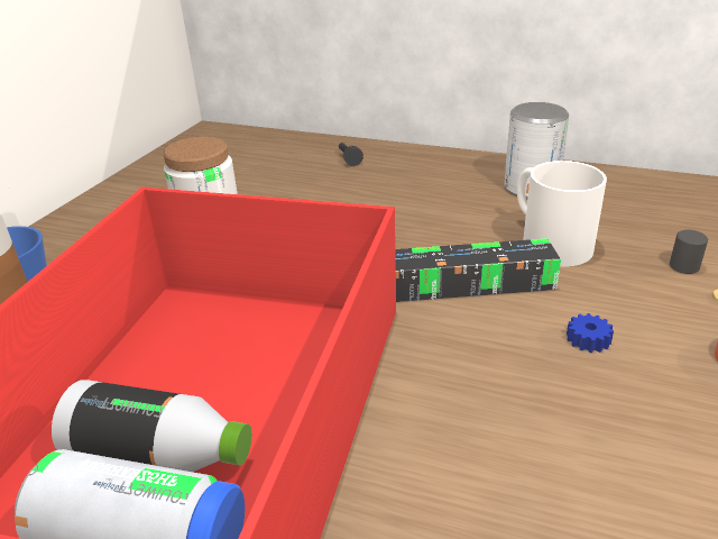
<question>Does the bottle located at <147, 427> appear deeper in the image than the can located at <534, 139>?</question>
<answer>no</answer>
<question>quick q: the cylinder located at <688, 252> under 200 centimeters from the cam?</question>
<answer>yes</answer>
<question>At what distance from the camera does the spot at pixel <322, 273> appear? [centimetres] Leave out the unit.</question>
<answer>65.2</answer>
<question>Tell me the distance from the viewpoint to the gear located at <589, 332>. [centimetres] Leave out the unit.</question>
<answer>59.6</answer>
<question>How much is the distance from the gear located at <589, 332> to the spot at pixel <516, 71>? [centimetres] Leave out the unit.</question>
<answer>47.3</answer>
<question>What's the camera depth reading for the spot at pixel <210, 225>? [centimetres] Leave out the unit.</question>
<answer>65.5</answer>
